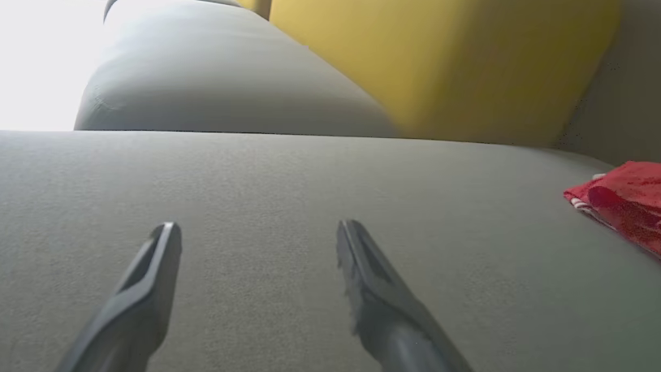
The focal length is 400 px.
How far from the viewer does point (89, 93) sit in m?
0.586

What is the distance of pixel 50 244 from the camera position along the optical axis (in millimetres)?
229

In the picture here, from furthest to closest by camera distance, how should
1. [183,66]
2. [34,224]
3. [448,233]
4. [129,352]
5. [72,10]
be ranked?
[72,10] > [183,66] > [448,233] > [34,224] > [129,352]

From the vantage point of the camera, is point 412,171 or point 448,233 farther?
point 412,171

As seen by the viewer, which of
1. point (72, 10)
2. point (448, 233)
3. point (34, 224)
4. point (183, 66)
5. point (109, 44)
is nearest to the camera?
point (34, 224)

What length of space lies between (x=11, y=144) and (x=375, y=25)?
2.554 ft

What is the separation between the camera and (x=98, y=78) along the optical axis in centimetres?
63.0

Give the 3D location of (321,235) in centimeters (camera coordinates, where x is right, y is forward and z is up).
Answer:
(-0.7, 31.0, -3.9)

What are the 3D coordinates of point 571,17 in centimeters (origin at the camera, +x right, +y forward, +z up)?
(39.2, 72.7, 27.7)

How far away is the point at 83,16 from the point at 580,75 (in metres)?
2.795

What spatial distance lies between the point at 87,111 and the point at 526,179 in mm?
612

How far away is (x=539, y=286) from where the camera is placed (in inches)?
13.03

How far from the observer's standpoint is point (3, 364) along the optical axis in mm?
161

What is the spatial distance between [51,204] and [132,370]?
0.857 ft

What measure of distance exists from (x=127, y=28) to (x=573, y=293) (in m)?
0.960

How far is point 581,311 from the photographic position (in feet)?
1.050

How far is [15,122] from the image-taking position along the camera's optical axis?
43.44 inches

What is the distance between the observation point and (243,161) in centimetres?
39.2

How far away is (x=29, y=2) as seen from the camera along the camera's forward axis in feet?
8.034

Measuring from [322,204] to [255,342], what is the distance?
15.6 centimetres

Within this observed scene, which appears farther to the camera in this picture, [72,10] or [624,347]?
[72,10]

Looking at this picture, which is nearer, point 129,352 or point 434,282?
point 129,352

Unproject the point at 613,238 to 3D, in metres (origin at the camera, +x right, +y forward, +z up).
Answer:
(0.271, 0.428, -0.051)
